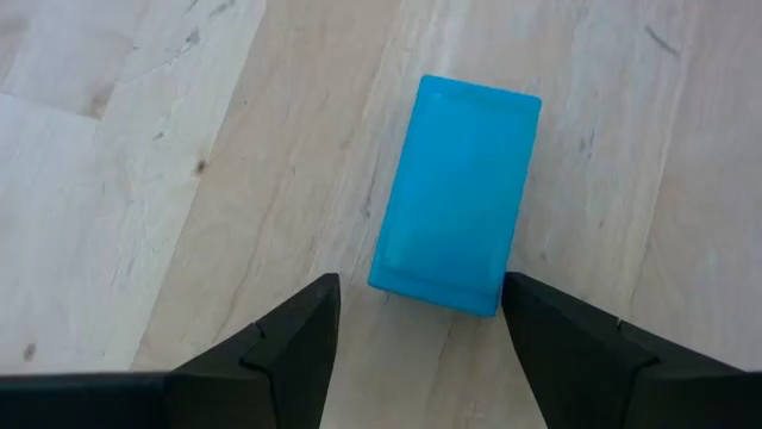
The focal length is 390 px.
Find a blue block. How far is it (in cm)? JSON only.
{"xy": [443, 248], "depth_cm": 10.3}
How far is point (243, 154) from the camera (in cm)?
13.4
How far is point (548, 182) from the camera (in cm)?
12.1
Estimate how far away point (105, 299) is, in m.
0.13
